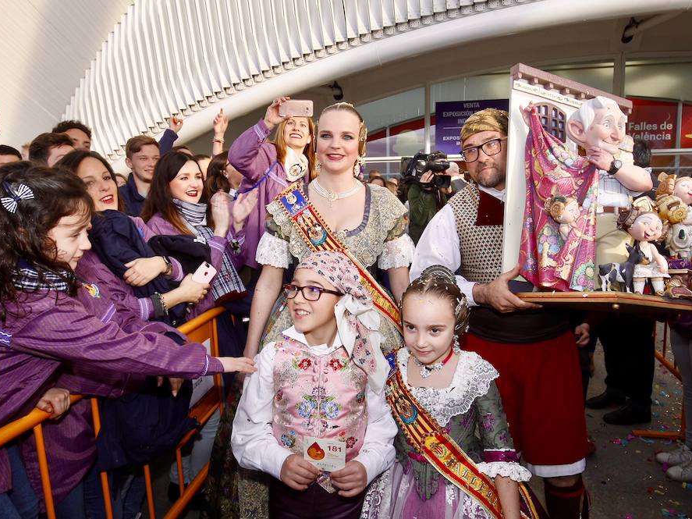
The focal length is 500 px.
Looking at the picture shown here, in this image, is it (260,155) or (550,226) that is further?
(260,155)

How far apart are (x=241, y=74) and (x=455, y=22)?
2762 millimetres

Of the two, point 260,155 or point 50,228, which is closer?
point 50,228

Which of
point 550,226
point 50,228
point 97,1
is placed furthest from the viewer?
point 97,1

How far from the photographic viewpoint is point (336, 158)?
6.36 feet

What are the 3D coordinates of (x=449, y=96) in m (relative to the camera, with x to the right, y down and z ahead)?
(1.77, -2.77, 8.48)

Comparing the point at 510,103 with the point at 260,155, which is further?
the point at 260,155

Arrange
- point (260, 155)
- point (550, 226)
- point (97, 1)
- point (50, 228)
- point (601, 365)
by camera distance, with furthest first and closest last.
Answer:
point (97, 1)
point (601, 365)
point (260, 155)
point (550, 226)
point (50, 228)

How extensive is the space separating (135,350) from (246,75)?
5701 mm

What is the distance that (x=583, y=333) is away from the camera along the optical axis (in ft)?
7.60

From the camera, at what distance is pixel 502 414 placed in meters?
1.61

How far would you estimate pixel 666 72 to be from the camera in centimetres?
771

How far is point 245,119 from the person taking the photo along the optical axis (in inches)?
353

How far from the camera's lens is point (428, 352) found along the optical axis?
157 cm

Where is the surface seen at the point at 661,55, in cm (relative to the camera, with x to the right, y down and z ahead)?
(484, -312, 763)

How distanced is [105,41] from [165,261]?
6329 millimetres

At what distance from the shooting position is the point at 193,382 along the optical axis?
221cm

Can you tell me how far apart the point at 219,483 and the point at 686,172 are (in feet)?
27.3

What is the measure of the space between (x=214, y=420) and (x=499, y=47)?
23.8 feet

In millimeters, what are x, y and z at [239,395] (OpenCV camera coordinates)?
(-445, 566, 2077)

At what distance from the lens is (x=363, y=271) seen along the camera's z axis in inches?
75.8

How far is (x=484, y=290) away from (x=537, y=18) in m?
4.75

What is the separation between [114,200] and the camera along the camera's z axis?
2382mm
